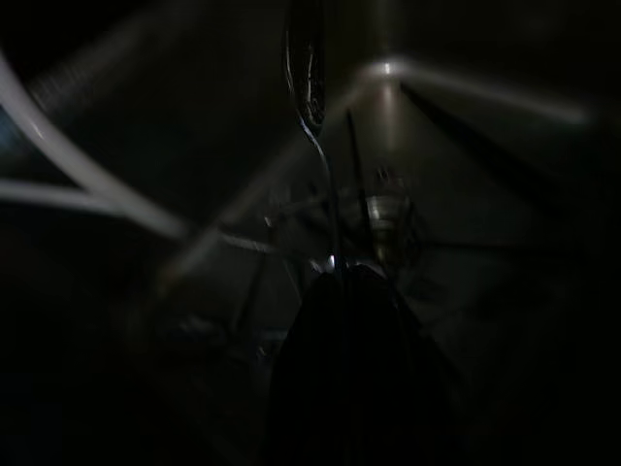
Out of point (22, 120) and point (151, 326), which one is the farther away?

Point (151, 326).

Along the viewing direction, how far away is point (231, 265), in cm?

~41.4 cm.

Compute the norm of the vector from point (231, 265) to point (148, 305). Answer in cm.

~8.9 cm.

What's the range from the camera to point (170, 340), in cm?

~37.2 cm.

